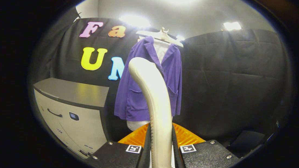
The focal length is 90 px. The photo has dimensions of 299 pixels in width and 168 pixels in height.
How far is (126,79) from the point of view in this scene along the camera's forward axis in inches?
19.15

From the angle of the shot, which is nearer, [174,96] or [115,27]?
[174,96]

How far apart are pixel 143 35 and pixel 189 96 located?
0.85 m

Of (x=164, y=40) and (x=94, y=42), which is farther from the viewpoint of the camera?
(x=94, y=42)

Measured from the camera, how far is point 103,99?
0.39 metres

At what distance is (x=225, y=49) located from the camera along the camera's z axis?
0.58m

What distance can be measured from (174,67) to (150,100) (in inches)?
19.56

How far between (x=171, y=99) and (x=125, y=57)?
805mm

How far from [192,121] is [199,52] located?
949 mm

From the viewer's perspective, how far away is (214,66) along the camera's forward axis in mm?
702

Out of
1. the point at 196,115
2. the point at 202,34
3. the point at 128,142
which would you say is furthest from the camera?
the point at 202,34

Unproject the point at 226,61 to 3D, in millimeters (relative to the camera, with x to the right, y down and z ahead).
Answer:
(705, -252, 579)

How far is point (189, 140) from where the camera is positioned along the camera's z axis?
7.6 cm

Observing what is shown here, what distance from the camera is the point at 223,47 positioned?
23.65 inches

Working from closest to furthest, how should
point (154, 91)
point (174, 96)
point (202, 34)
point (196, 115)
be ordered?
point (154, 91), point (174, 96), point (196, 115), point (202, 34)

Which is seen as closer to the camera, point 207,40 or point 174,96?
point 174,96

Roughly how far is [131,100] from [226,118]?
0.78m

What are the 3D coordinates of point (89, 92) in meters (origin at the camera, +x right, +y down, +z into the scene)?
(-0.352, 0.055, 0.430)

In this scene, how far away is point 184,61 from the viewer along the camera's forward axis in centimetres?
113.9

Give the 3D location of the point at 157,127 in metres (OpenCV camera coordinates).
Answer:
(0.009, 0.068, 0.107)

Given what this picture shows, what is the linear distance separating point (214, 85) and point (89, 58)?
134.2 cm

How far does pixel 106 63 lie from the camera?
0.91 meters

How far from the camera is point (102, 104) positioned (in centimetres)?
33.3
